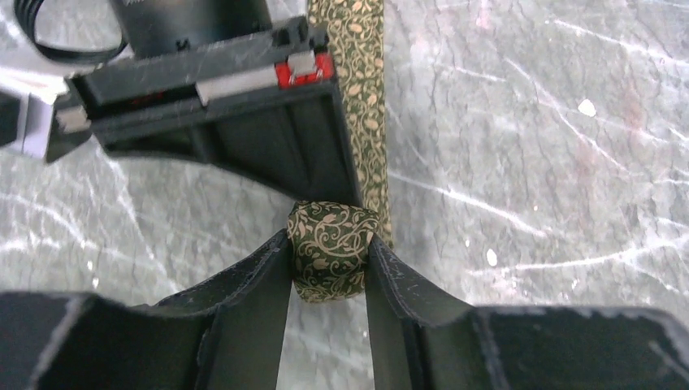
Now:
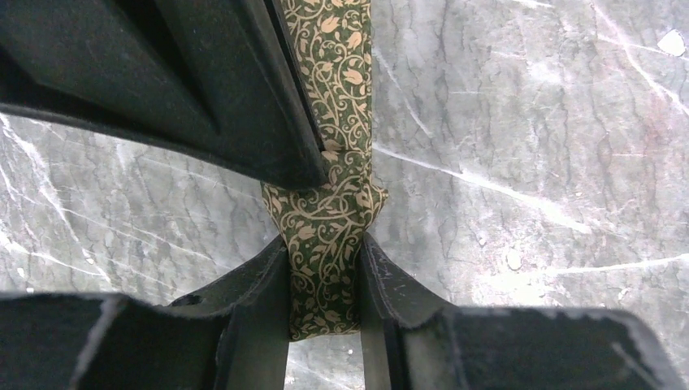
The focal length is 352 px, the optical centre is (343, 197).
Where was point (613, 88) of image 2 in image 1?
[552, 135]
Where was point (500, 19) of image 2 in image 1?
[472, 87]
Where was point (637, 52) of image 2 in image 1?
[565, 112]
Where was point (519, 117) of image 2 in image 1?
[489, 153]
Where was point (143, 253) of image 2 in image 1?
[197, 250]
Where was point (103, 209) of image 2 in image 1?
[168, 214]
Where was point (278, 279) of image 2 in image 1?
on the gripper
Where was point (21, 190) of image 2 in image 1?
[102, 198]
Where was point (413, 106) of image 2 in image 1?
[413, 143]
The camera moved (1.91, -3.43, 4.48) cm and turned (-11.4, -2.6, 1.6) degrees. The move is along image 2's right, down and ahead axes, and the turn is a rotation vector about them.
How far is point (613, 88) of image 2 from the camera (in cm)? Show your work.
Match in image 1: (552, 135)
Lens distortion: small
Without the rotation = (552, 135) rotated by (11.4, 2.6, -1.6) degrees = (585, 49)
Parallax in y = 49 − 88 = -39 px
Pixels from centre = 49 − 197 = -148 px
Depth = (focal length × move down − pixels from centre × move ahead) ÷ parallax = (352 × (-3.43) − (-148) × 4.48) ÷ (-39) = (-1207.36 − (-663.04)) ÷ (-39) = -544.32 ÷ (-39) = 14.0 cm
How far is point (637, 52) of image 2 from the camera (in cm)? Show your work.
Match in image 1: (565, 112)
Lens distortion: small
Without the rotation = (565, 112) rotated by (11.4, 2.6, -1.6) degrees = (602, 22)
Parallax in x = 602 − 637 = -35 px
Pixels from centre = 602 − 343 = 259 px
Depth = (focal length × move right − pixels from centre × move ahead) ÷ parallax = (352 × 1.91 − 259 × 4.48) ÷ (-35) = (672.32 − 1160.32) ÷ (-35) = -488 ÷ (-35) = 13.9 cm
